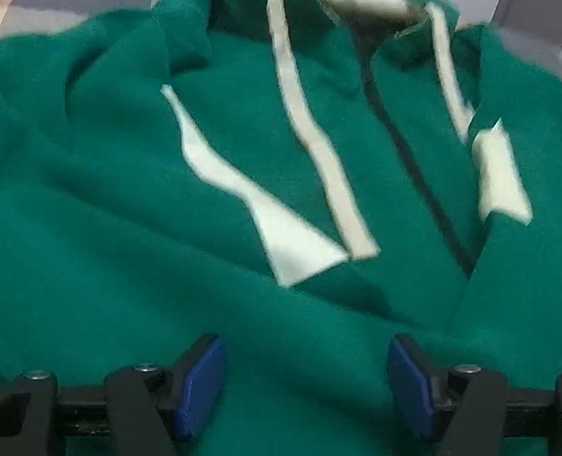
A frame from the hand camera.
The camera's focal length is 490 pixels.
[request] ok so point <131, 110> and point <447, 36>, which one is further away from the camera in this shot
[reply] point <447, 36>
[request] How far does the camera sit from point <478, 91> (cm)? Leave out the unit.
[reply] 42.7
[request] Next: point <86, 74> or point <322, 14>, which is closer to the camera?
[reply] point <86, 74>
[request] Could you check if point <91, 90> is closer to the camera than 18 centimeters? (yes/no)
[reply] No
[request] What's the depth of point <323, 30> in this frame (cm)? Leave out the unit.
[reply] 42.3
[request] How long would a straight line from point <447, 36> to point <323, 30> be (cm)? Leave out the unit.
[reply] 13.0
